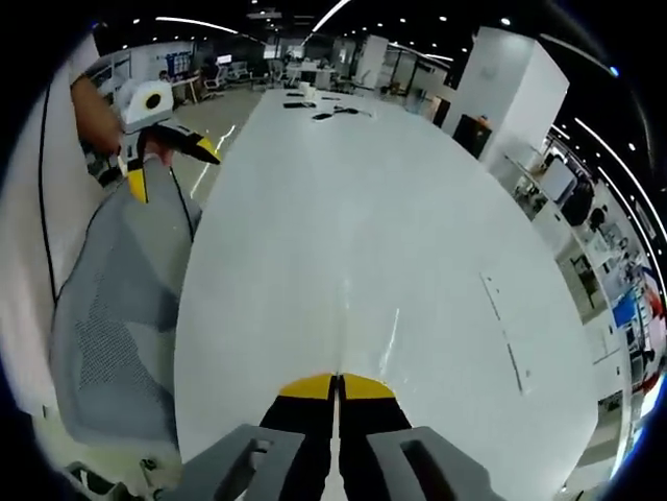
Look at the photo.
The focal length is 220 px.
Tell me how far into the scene the bag at pixel (360,313) sits, measured from the camera. Roughly is fine. Say it as you would aloud.
Three hundred eighteen millimetres.
Please tell me the depth of the point at (377,296) as seen from the camera. Roughly is fine. Say it as you would aloud.
Three hundred thirty-nine millimetres.
From where this photo was taken, how far away is the point at (239,92)? Roughly is fine. Say it as you would aloud.
Four thousand one hundred forty-two millimetres.
What's the distance from my viewpoint to the point at (329,398)? Roughly is fine. Say it as you would aloud.
Eighty-two millimetres.
Estimate the distance from the camera to the point at (405,273). Roughly is fine. Say it as you would aloud.
Three hundred seventy-six millimetres.
Estimate the distance from the camera to the point at (243,318). Roughly is fine. Say it as you would aloud.
Two hundred eighty-two millimetres.
How far off is the point at (501,340) from whoever took this picture? Roughly is fine. Say it as you would aloud.
Three hundred twenty-seven millimetres.
From where this photo was taken, how far away is the point at (193,104)? Roughly is fine. Say it as you would aloud.
Three thousand six hundred nine millimetres.
